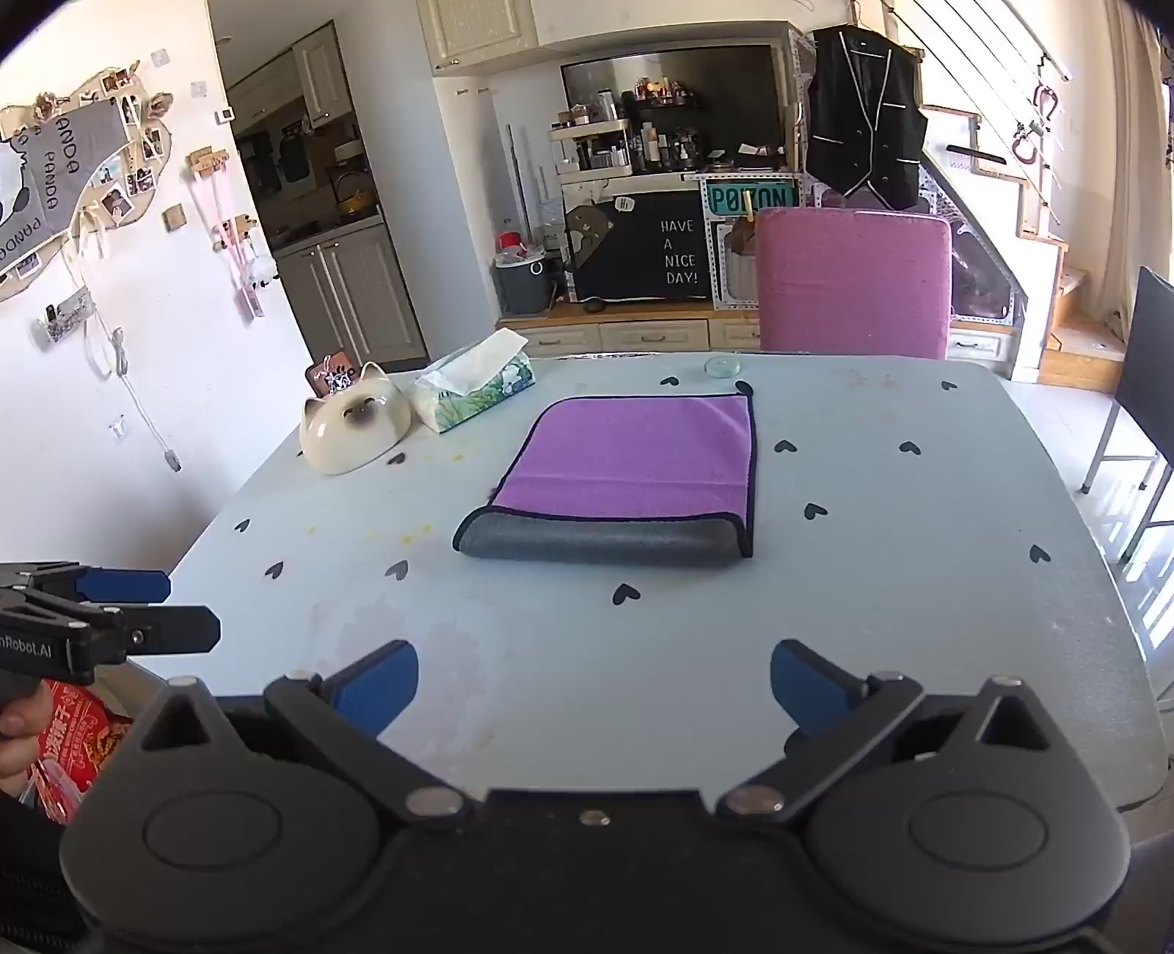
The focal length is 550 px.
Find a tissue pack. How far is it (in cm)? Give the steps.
Pixel: (475, 379)
Endpoints: (416, 409), (523, 352)
Apparent size = √((523 − 416)² + (409 − 352)²) = 121 px
Physical size ≈ 18.1 cm
Distance = focal length × physical size / apparent size = 550 × 18.1 / 121 = 82.3 cm
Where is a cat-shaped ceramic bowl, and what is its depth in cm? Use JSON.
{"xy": [360, 422], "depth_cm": 72.2}
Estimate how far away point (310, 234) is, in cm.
239.4
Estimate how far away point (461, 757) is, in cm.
39.8
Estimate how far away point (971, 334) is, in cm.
192.3
